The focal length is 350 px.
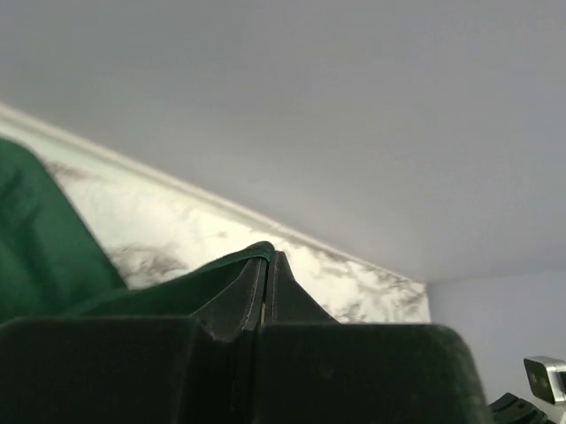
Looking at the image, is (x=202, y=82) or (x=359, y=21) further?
(x=202, y=82)

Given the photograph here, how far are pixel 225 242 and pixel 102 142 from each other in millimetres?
177

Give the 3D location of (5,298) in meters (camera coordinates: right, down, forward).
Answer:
(-0.203, 0.059, 0.249)

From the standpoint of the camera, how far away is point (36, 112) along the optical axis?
0.303 metres

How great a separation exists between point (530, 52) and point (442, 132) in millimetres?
91

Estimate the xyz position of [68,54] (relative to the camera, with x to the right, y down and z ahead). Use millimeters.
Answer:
(-154, -115, 244)

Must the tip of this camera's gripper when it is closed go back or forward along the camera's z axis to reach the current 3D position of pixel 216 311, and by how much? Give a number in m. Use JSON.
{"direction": "back", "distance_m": 0.065}

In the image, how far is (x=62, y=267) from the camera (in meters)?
0.287

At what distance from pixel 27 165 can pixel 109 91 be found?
9.8cm

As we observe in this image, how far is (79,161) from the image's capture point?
0.329 meters

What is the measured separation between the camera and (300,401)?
0.030 metres

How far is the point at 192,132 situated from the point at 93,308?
0.172 meters

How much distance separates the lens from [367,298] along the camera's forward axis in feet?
2.111

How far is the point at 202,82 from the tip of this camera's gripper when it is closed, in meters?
0.178

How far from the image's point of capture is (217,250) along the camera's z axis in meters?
0.421

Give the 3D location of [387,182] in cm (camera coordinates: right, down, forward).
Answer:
(11.9, -3.9, 40.1)

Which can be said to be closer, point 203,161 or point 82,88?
point 82,88

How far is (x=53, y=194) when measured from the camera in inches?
11.84

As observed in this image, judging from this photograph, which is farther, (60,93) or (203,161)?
(203,161)

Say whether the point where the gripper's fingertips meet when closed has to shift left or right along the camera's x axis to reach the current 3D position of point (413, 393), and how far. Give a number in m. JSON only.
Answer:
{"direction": "right", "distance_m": 0.018}

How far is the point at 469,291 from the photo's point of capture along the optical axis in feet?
2.736

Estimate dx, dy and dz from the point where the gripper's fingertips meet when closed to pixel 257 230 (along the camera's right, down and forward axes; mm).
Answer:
(-32, 0, 332)

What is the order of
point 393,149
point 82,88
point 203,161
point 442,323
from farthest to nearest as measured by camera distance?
point 442,323
point 203,161
point 393,149
point 82,88

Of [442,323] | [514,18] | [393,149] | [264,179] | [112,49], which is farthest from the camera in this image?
[442,323]

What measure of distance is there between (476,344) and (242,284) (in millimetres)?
864

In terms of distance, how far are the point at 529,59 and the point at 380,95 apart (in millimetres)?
100

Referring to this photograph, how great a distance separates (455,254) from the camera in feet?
2.123
